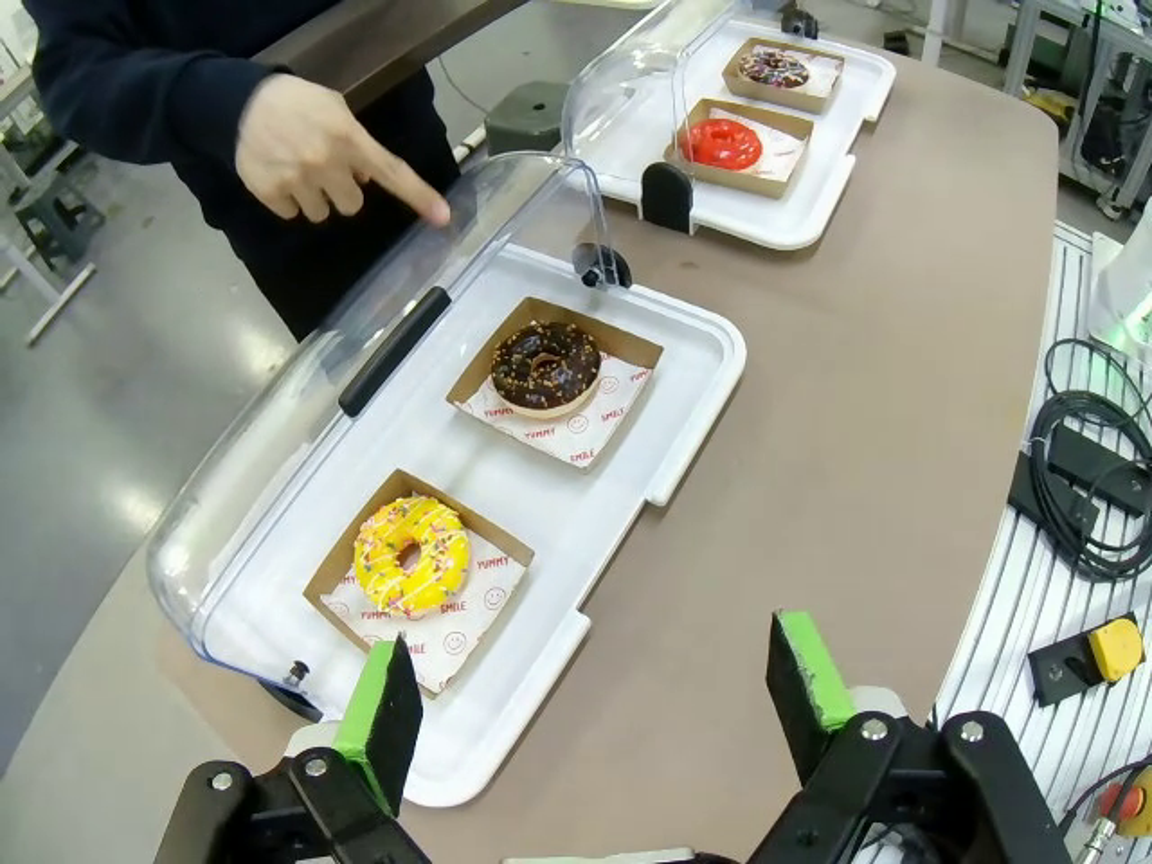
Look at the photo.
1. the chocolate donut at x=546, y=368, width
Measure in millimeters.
90
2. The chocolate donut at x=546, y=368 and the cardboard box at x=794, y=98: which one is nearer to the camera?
chocolate donut
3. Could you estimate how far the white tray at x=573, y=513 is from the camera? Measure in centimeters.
50.6
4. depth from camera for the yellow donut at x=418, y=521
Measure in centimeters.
48.6
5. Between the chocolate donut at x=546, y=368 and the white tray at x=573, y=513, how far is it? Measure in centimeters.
12.4
